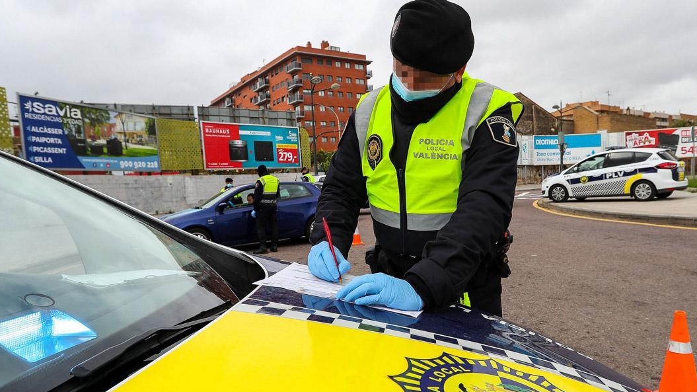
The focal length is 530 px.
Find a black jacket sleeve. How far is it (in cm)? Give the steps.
Position in the image: (470, 219)
Edges: (431, 307), (511, 110)
Apparent span = √((511 − 431)² + (307 − 110)²) = 213 px
Real span ≈ 48.5 cm
Distance = focal length × real span / apparent span = 530 × 48.5 / 213 = 120.7 cm
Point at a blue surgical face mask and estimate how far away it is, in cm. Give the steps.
Position in the image: (412, 93)
Edges: (392, 87), (442, 90)
Apparent span = √((442 − 392)² + (90 − 87)²) = 50 px
Real span ≈ 12.9 cm
Distance = focal length × real span / apparent span = 530 × 12.9 / 50 = 136.7 cm
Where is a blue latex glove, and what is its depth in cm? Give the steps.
Position in the image: (380, 292)
Edges: (339, 289), (420, 298)
Apparent span = √((420 − 339)² + (298 − 289)²) = 81 px
Real span ≈ 17.7 cm
Distance = focal length × real span / apparent span = 530 × 17.7 / 81 = 115.8 cm
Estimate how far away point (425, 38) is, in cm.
122.1
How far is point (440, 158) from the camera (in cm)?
130.5
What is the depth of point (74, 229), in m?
1.233
